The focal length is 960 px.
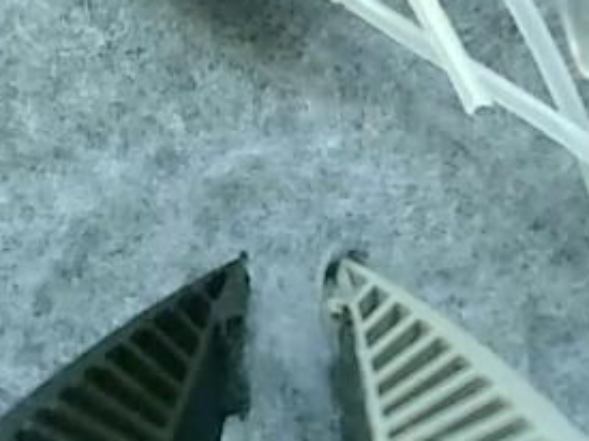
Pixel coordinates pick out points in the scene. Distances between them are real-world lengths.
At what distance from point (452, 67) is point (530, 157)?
0.016m

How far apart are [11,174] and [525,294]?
0.253 feet

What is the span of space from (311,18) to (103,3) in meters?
0.032

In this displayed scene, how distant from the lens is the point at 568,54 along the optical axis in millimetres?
132

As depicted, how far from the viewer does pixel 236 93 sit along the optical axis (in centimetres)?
14.0

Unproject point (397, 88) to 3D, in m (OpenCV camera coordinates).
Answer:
(0.015, -0.019, 0.136)

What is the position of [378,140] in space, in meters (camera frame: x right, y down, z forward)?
(0.012, -0.011, 0.136)

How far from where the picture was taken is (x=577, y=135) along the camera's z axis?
0.131 metres

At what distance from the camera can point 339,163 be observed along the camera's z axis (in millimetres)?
137

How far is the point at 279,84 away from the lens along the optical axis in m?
0.139

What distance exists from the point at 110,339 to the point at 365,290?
0.103 feet

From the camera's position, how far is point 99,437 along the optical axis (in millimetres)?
100

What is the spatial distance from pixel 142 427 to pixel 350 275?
0.039 meters

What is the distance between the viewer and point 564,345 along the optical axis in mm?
133

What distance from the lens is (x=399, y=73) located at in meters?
0.136

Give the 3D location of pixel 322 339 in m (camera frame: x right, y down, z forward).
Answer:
(0.004, 0.017, 0.137)

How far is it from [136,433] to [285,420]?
41 mm

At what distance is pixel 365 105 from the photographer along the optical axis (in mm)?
137
